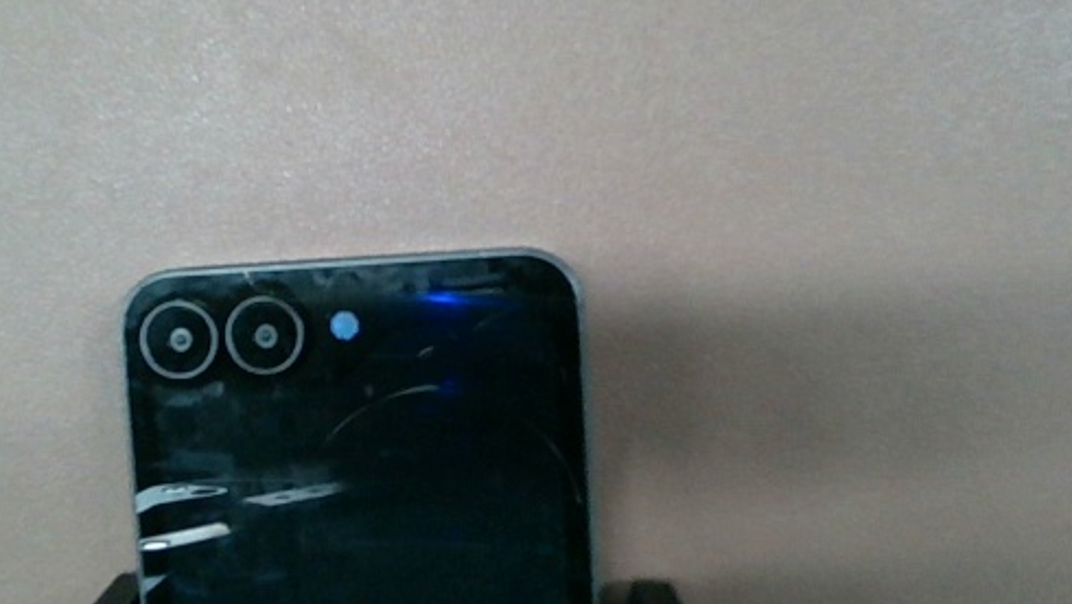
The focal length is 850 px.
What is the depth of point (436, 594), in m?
0.128
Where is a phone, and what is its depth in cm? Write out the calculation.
Pixel: (359, 430)
Endpoints: (139, 532), (587, 505)
Span in the image = sqrt((587 - 139)^2 + (532 - 505)^2) = 449 px
Actual span: about 6.8 cm
Distance = focal length * actual span / span in the image = 850 * 6.8 / 449 = 12.9 cm
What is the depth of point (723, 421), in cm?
14.3
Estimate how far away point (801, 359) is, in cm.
14.2
